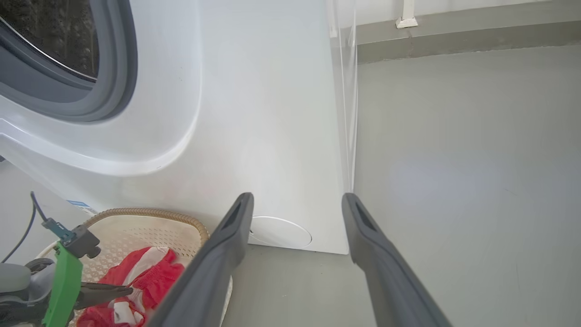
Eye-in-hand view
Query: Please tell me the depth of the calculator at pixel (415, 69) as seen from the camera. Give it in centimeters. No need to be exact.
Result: calculator not found
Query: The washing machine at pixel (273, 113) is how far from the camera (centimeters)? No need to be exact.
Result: about 16 cm
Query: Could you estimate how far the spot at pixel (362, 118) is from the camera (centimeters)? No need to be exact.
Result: about 58 cm
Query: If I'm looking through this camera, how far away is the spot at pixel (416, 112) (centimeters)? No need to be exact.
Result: about 55 cm
